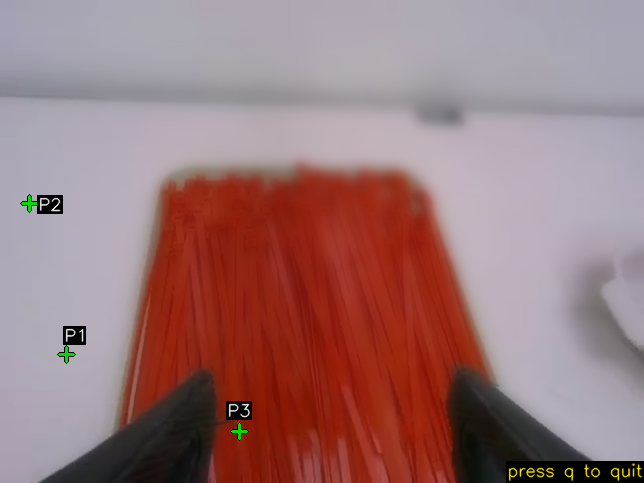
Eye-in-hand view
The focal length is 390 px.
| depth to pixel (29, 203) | 35 centimeters. |
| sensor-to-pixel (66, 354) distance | 27 centimeters. |
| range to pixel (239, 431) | 25 centimeters. |
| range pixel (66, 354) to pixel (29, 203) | 16 centimeters. |
